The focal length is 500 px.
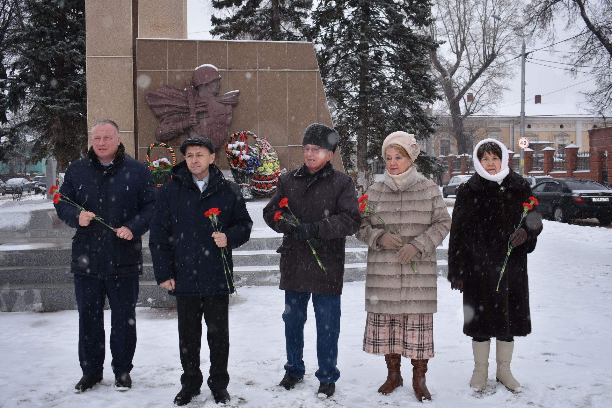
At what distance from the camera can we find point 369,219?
11.4ft

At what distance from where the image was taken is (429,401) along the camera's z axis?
3.10 m

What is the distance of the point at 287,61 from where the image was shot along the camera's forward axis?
9.26m

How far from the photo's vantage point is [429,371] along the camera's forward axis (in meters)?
3.62

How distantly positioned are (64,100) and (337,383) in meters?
17.6

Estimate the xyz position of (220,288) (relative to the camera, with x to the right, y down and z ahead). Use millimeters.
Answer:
(-535, 531, 3145)

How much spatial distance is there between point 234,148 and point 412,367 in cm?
556

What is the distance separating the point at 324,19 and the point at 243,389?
18.1 metres

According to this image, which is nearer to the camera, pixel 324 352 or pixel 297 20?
pixel 324 352

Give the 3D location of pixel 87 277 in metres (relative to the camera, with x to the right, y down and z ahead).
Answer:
(-1.46, 0.49, 3.35)

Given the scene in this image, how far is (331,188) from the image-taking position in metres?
3.32

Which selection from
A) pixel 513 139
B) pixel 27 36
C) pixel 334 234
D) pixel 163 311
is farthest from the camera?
pixel 513 139

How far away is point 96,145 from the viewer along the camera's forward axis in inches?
134

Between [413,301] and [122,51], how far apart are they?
7.76 m

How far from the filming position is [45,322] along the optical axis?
16.2ft

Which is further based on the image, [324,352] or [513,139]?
[513,139]

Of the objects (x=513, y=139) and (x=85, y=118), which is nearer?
(x=85, y=118)

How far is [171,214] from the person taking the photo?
317 centimetres

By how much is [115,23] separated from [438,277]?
277 inches

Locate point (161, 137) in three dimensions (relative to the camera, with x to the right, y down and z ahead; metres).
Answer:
(-2.54, -1.17, 8.79)

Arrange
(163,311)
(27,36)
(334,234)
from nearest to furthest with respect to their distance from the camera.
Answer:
1. (334,234)
2. (163,311)
3. (27,36)

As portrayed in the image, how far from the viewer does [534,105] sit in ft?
182

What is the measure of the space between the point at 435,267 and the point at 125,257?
2.09 metres
